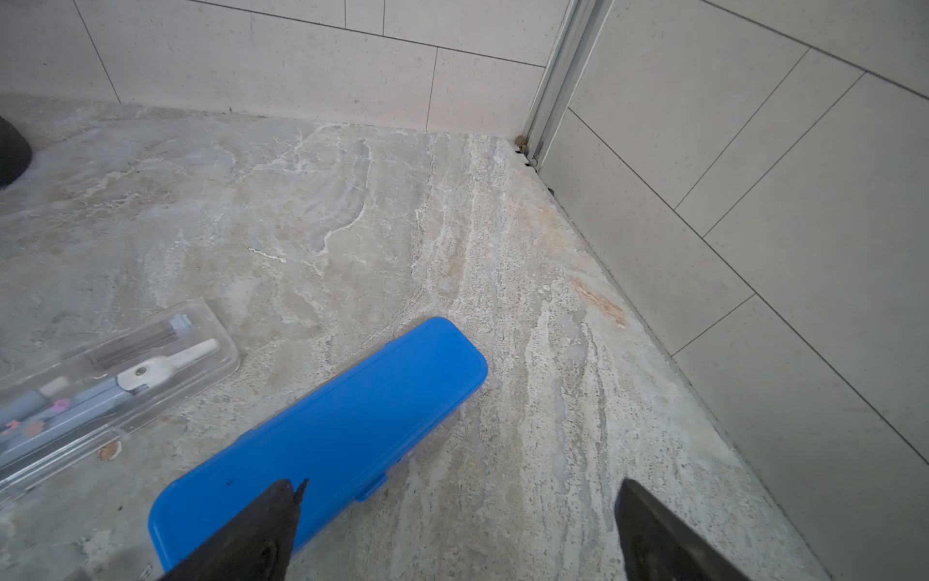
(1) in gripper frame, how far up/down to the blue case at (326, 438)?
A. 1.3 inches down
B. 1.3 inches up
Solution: A
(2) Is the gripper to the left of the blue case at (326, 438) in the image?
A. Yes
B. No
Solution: B
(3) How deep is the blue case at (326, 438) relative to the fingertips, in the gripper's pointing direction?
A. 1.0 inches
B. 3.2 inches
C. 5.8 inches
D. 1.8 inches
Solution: D
